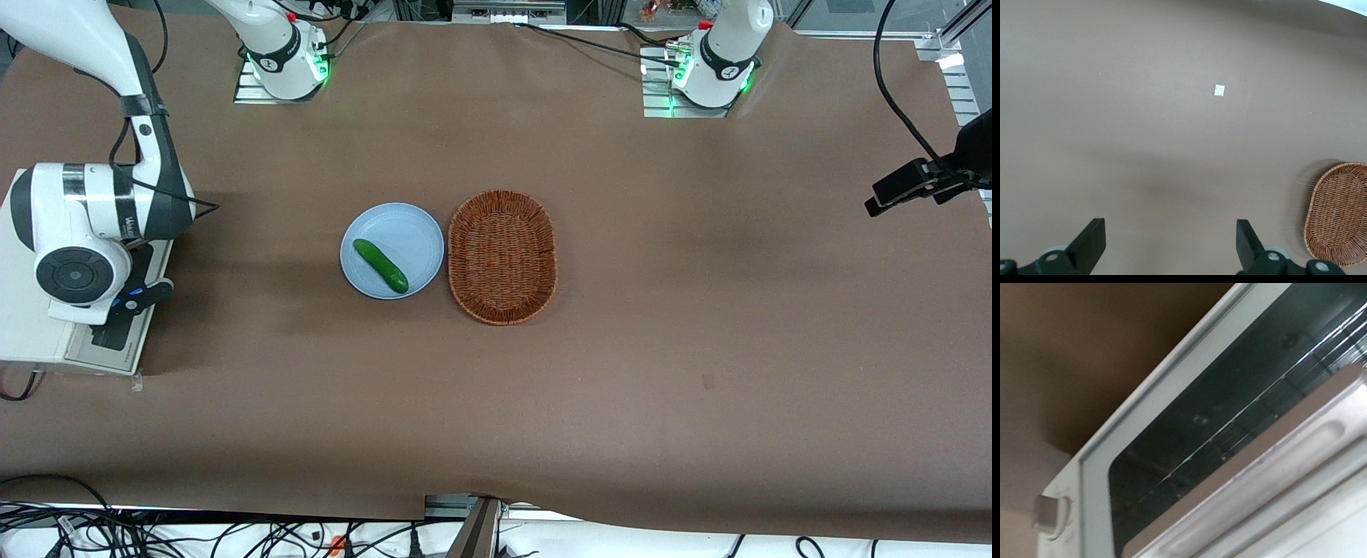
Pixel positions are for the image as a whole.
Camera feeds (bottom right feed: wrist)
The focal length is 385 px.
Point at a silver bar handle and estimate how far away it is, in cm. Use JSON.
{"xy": [1274, 463], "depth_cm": 15.0}
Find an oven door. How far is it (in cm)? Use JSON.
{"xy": [1126, 434], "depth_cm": 29.7}
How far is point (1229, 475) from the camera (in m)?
0.158
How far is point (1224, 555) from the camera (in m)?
0.174
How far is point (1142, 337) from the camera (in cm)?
30.5
